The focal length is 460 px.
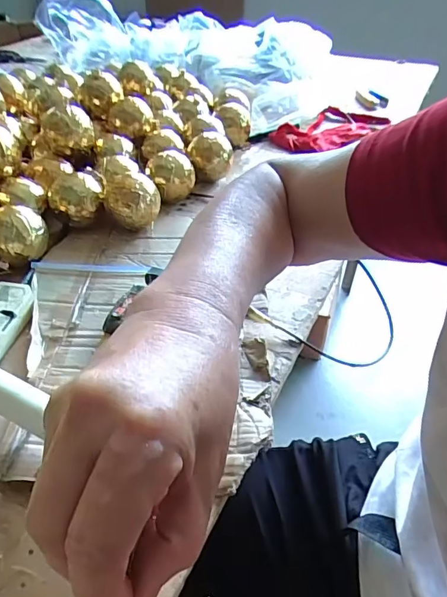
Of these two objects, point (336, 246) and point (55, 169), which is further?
point (55, 169)

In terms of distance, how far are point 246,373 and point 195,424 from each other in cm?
30.7

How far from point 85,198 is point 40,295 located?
160 mm

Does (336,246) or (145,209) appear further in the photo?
(145,209)

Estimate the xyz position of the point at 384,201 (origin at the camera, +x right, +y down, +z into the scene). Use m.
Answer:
(0.095, -0.058, 0.274)

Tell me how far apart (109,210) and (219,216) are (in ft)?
1.281

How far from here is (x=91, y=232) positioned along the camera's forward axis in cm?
66.6

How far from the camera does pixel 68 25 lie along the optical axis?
113.8cm

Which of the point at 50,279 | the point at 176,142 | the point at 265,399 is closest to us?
the point at 265,399

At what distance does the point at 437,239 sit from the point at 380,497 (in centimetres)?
23.2

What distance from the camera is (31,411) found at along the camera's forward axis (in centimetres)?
37.0

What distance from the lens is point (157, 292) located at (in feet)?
0.732

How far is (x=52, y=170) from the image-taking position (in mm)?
673

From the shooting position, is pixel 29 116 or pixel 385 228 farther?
pixel 29 116

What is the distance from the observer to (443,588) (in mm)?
294

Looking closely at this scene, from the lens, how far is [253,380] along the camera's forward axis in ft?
1.507

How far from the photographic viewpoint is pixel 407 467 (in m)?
0.370

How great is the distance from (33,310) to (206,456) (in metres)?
0.406

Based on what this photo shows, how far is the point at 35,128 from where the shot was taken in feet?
2.643

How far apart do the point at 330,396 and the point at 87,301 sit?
3.018ft

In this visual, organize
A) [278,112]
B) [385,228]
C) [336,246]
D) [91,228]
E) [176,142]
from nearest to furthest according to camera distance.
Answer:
[385,228], [336,246], [91,228], [176,142], [278,112]

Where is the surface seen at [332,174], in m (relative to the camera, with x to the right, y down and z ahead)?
(0.073, -0.083, 0.310)

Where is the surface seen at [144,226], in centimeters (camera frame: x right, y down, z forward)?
(-11.1, -10.1, 64.6)
